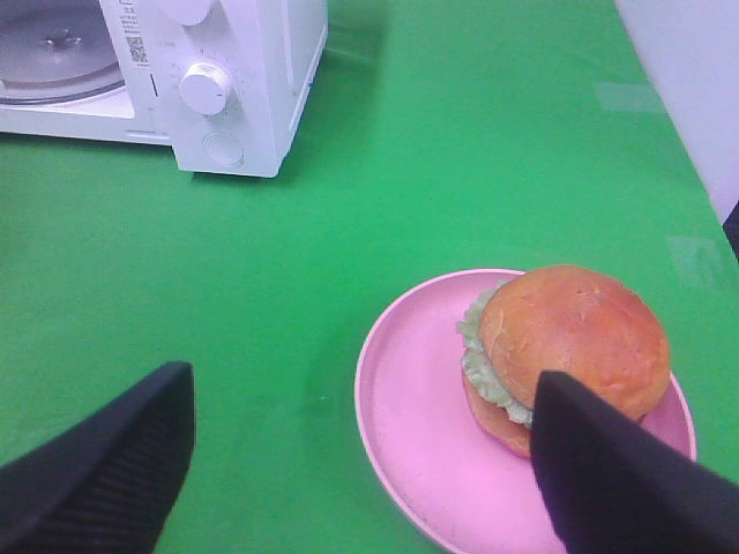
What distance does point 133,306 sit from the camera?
441 millimetres

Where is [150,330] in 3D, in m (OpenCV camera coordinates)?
(-0.161, 0.055, 0.426)

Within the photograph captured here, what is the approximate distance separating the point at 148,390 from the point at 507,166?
0.500 metres

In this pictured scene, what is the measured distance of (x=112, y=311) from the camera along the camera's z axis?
438 millimetres

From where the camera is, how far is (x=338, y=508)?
340 millimetres

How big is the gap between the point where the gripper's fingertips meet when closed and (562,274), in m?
0.248

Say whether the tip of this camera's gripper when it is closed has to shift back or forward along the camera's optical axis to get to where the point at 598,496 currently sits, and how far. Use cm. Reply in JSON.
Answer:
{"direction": "back", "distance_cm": 2.6}

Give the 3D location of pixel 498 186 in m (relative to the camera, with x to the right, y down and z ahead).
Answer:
(0.119, -0.064, 0.537)

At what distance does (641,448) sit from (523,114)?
1.863 ft

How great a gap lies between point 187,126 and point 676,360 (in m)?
0.417

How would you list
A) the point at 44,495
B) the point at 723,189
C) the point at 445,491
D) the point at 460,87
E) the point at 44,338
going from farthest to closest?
the point at 460,87 > the point at 723,189 > the point at 44,338 > the point at 445,491 > the point at 44,495

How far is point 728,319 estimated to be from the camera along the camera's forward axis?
17.12 inches

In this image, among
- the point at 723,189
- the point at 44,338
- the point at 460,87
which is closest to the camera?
the point at 44,338

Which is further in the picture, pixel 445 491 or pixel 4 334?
pixel 4 334

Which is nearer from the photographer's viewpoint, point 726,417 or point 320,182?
point 726,417

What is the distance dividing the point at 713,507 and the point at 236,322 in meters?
0.385

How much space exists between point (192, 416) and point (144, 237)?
409mm

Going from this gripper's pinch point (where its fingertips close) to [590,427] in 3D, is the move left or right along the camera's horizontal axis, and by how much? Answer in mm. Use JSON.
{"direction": "right", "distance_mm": 37}

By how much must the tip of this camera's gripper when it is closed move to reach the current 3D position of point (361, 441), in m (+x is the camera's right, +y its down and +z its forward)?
(-0.005, 0.087, 0.247)

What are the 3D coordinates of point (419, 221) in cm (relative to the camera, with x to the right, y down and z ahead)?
(4.4, -3.0, 50.4)

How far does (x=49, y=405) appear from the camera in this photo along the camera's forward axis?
385 mm

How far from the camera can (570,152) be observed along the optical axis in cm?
57.1

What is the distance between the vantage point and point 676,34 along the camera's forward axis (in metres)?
0.627

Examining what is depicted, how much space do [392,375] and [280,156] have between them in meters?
0.227

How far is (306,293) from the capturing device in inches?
17.67

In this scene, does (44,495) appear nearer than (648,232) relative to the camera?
Yes

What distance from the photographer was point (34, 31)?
61.4cm
